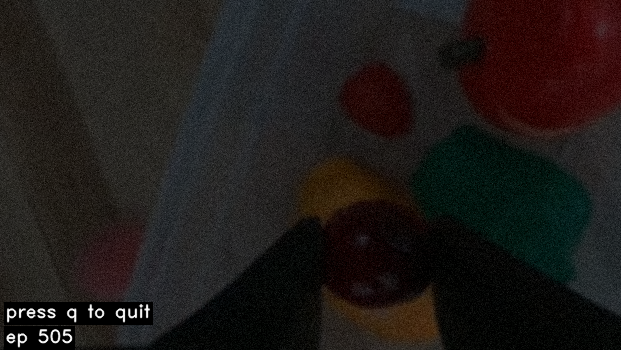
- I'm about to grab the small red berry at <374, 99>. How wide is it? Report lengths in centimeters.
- Approximately 2.9 centimeters.
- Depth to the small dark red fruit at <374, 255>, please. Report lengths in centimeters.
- Approximately 9.7 centimeters.
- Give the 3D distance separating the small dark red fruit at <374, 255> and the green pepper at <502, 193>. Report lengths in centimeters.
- Approximately 7.2 centimeters.
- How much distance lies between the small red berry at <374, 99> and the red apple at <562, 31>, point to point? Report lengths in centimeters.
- Approximately 6.6 centimeters.
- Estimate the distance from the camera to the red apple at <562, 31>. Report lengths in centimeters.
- Approximately 13.5 centimeters.
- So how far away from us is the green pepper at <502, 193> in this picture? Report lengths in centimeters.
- Approximately 15.4 centimeters.
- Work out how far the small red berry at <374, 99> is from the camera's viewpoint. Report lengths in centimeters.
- Approximately 18.2 centimeters.
